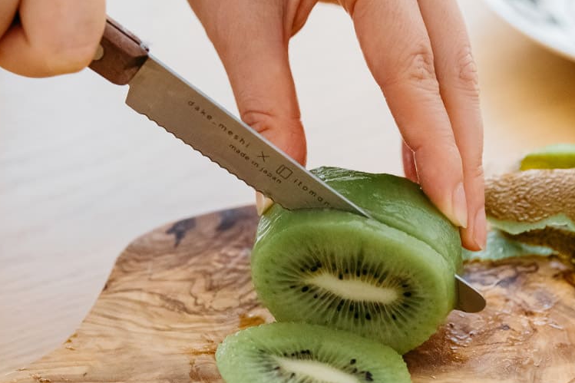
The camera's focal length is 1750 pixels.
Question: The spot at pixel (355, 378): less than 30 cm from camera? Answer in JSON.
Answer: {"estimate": false}

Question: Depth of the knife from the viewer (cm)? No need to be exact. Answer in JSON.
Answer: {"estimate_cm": 45}

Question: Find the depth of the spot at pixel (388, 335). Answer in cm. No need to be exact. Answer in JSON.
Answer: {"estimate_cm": 46}

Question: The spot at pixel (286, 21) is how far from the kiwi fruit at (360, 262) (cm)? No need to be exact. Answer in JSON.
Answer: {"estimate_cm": 7}

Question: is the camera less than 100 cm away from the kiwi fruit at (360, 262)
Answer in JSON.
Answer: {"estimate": true}

